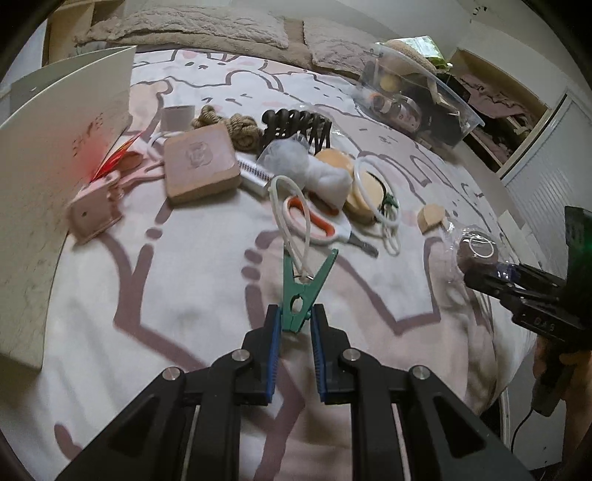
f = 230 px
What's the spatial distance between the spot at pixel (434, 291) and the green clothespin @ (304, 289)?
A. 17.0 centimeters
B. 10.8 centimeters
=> A
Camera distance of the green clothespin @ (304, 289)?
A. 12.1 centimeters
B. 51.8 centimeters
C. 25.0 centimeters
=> A
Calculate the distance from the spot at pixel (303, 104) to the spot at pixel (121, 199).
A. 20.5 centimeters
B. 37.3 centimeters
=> B
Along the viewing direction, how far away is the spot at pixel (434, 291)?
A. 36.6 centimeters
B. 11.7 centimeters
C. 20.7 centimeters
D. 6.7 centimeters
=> C
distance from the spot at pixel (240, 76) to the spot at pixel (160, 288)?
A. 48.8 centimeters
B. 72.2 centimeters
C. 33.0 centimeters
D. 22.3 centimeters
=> A
